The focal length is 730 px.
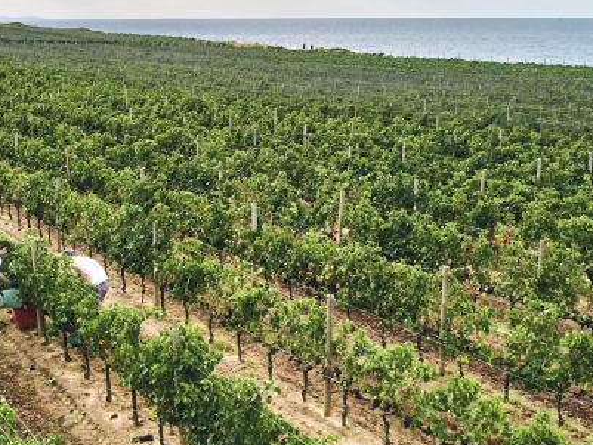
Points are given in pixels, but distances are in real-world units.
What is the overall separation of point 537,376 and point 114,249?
857 centimetres

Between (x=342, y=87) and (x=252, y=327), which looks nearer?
(x=252, y=327)

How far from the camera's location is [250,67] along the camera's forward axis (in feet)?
204

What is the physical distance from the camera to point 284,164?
21.8 meters

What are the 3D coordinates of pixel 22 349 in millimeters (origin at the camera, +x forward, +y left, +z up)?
(12519, 4735, -2191)

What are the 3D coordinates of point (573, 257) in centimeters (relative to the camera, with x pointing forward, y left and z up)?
(1399, -508, -63)

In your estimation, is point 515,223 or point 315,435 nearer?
point 315,435

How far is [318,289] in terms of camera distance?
14.9 metres

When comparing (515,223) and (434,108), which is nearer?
(515,223)

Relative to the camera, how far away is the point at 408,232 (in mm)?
15908

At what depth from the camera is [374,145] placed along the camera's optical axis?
81.9ft

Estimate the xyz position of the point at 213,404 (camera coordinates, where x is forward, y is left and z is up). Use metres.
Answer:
(8.90, 1.01, -2.17)

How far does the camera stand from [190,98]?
116 ft

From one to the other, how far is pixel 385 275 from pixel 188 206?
6.30 metres

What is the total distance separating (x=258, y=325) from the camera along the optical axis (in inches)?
469

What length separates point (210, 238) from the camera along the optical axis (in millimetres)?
16241

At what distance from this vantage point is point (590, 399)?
11379 millimetres

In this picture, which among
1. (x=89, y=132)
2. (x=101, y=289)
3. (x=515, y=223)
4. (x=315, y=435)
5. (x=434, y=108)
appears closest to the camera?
(x=315, y=435)

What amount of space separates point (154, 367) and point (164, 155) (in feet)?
47.3

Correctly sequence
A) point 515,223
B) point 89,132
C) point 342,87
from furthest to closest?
1. point 342,87
2. point 89,132
3. point 515,223

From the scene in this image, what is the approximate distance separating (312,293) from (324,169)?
6.40 metres

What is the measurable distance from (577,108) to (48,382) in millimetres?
30196

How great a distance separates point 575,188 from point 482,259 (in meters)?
7.19
